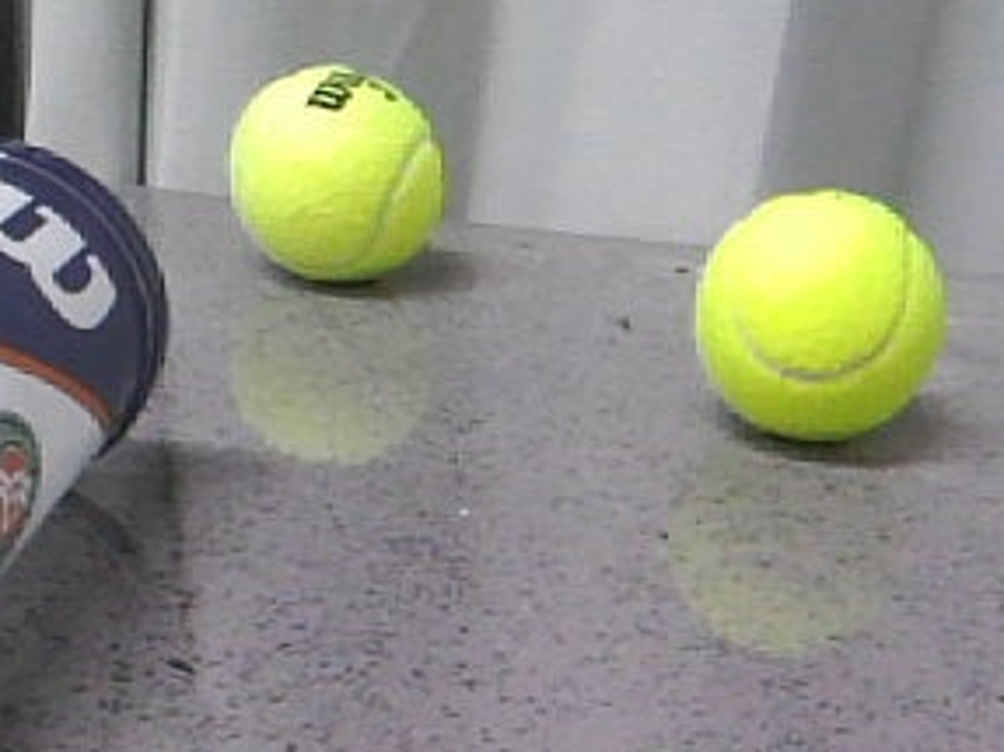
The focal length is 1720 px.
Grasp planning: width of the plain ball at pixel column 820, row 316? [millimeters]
The true width of the plain ball at pixel column 820, row 316 is 64 millimeters.
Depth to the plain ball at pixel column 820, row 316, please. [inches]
The camera is separated from the plain ball at pixel column 820, row 316 by 17.1 inches.
